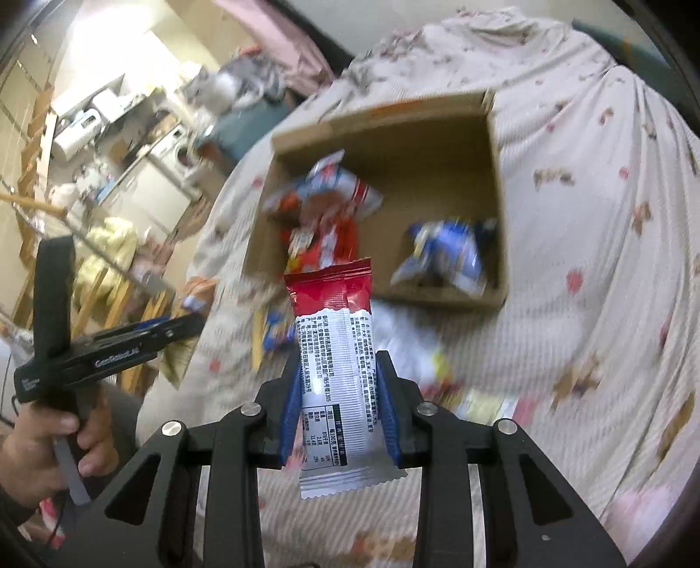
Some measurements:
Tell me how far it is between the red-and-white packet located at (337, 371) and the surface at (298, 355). Roughly 0.018 m.
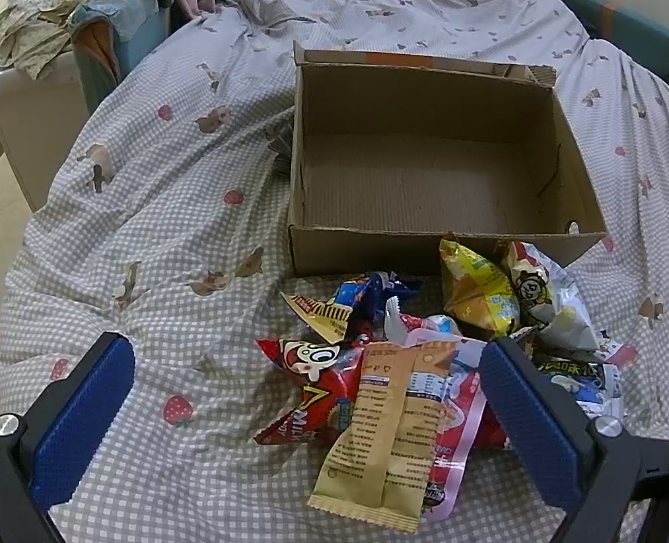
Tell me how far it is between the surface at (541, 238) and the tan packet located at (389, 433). Roughly 0.200 m.
